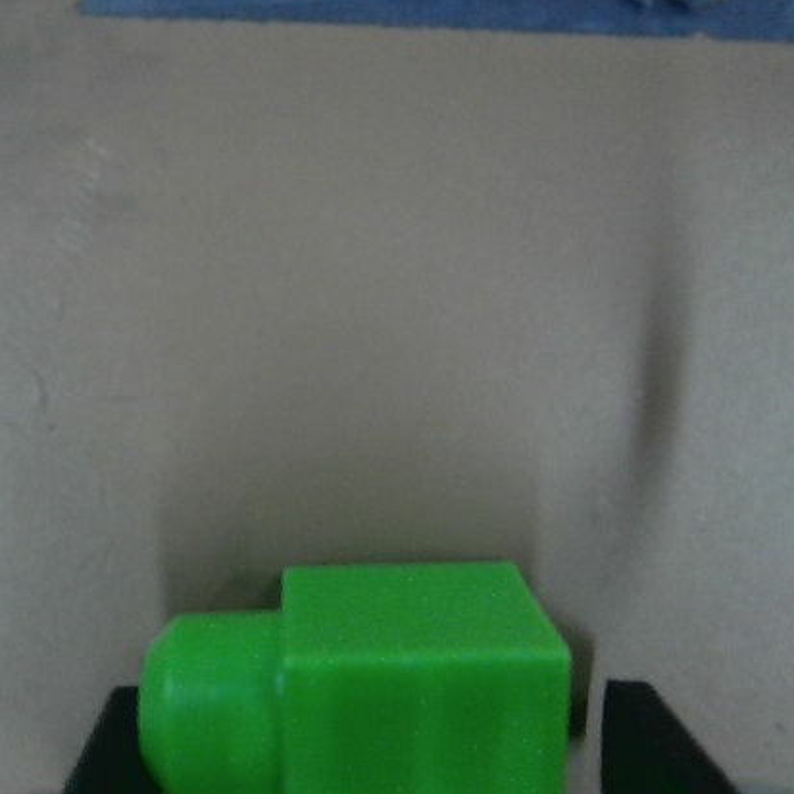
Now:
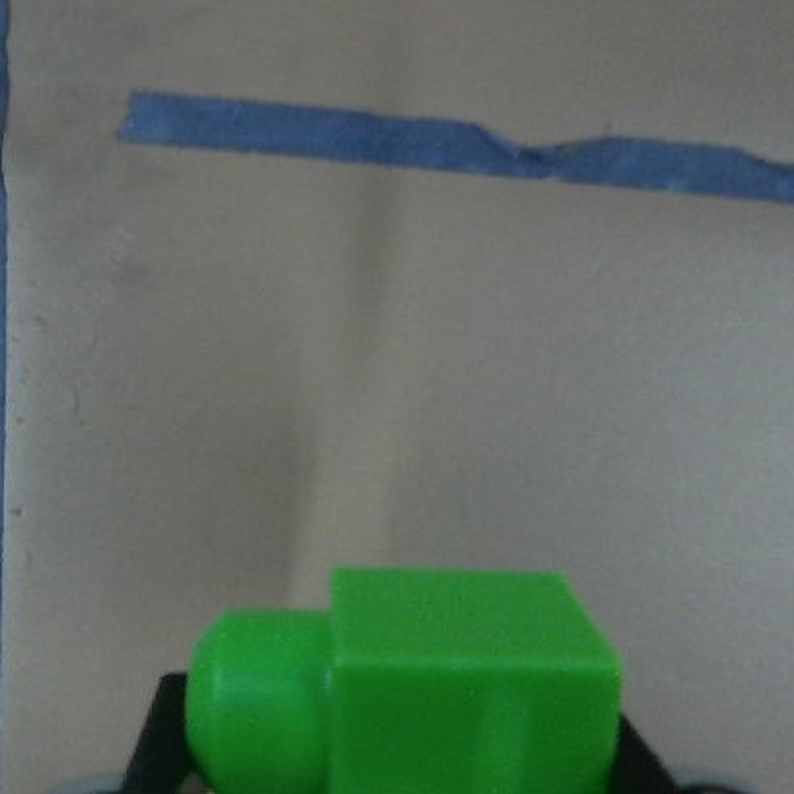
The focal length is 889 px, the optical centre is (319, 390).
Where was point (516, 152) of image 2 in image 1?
[648, 0]
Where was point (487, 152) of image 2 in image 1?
[607, 3]
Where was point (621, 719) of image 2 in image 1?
on the gripper
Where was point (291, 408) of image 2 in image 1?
[345, 388]
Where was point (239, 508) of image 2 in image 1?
[278, 533]
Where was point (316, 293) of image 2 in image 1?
[373, 220]
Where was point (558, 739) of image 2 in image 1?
moved
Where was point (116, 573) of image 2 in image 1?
[111, 635]
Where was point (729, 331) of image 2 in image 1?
out of view
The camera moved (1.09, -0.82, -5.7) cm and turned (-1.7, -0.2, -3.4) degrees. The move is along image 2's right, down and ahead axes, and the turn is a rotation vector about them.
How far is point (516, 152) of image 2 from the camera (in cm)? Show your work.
Same point in image 1: (648, 0)
Lens distortion: small
Corrected for the turn = (648, 0) rotated by (1.7, 0.2, 3.4) degrees = (680, -12)
Shift in x = 680 − 516 = 164 px
Pixels from centre = 680 − 319 = 361 px
Depth = (focal length × move right − pixels from centre × move ahead) ÷ shift = (889 × 1.09 − 361 × (-5.7)) ÷ 164 = (969.01 − (-2057.7)) ÷ 164 = 3026.71 ÷ 164 = 18.5 cm
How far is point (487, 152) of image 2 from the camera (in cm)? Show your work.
Same point in image 1: (607, 3)
Lens distortion: small
Corrected for the turn = (607, 3) rotated by (1.7, 0.2, 3.4) degrees = (638, -11)
Shift in y = -11 − 152 = -163 px
Pixels from centre = -11 − 390 = -401 px
Depth = (focal length × move down − pixels from centre × move ahead) ÷ shift = (889 × (-0.82) − (-401) × (-5.7)) ÷ (-163) = (-728.98 − 2285.7) ÷ (-163) = -3014.68 ÷ (-163) = 18.5 cm
